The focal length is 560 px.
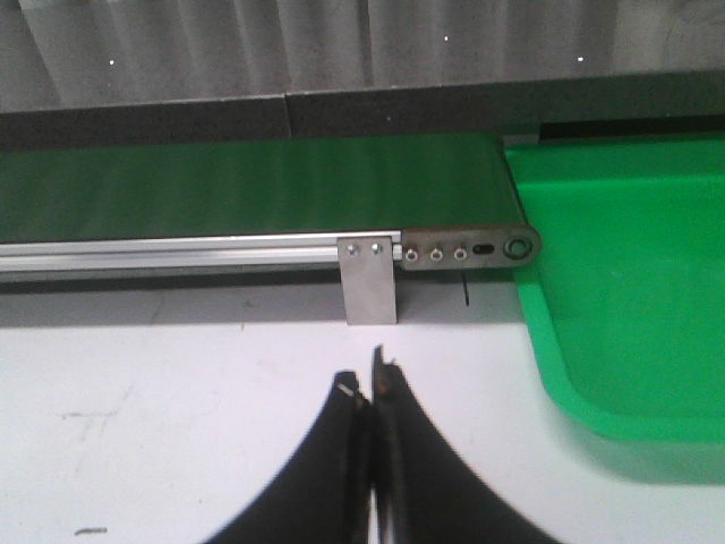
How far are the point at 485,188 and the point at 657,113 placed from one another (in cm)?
21.4

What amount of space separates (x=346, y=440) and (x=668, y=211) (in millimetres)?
457

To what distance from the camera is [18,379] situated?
1.169 ft

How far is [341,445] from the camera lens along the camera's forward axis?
0.083 m

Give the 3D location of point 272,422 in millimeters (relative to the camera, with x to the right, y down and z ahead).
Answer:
(-48, 91, 313)

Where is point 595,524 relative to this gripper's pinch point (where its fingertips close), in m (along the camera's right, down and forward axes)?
(0.102, 0.086, 0.134)

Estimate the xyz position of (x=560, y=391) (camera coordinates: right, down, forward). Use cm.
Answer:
(9.9, 6.5, 27.5)

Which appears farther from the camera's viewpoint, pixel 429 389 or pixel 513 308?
pixel 513 308

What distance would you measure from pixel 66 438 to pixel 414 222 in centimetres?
23.3

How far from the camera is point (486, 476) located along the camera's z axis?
0.274 m

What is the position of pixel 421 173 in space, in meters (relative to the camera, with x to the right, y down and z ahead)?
(0.044, -0.060, 0.391)

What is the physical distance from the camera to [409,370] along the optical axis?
336 millimetres

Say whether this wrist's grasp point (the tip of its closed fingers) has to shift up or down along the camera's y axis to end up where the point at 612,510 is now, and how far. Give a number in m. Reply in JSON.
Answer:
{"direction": "down", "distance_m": 0.082}

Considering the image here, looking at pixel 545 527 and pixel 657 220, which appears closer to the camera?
pixel 545 527

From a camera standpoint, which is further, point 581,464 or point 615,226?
point 615,226

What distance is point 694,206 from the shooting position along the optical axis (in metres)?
0.460

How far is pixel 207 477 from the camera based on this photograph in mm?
286

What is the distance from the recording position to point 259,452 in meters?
0.297

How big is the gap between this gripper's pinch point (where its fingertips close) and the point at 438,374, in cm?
22.2

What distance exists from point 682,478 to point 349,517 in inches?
10.24

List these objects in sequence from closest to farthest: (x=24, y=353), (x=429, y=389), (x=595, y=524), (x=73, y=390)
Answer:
1. (x=595, y=524)
2. (x=429, y=389)
3. (x=73, y=390)
4. (x=24, y=353)

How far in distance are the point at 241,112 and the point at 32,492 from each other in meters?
0.334

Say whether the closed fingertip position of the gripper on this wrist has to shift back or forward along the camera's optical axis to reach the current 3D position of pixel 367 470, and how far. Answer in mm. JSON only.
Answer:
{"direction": "back", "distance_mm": 24}

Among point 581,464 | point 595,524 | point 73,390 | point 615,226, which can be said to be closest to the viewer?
point 595,524

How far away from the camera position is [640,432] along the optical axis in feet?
0.827

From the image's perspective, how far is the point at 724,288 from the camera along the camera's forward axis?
14.52 inches

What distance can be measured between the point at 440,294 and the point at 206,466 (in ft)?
0.613
